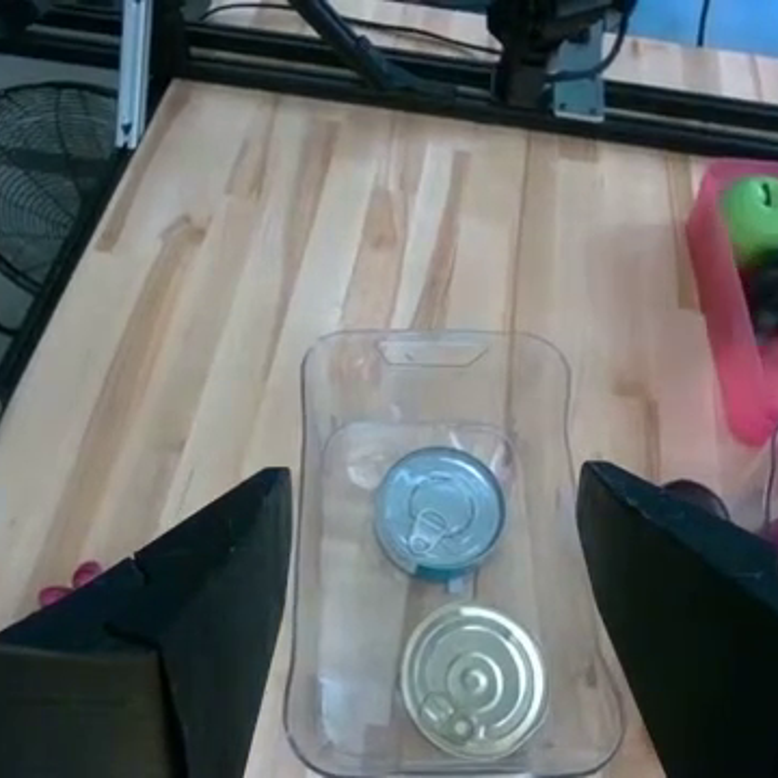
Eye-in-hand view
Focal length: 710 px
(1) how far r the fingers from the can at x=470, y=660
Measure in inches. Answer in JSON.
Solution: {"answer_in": 13.0}
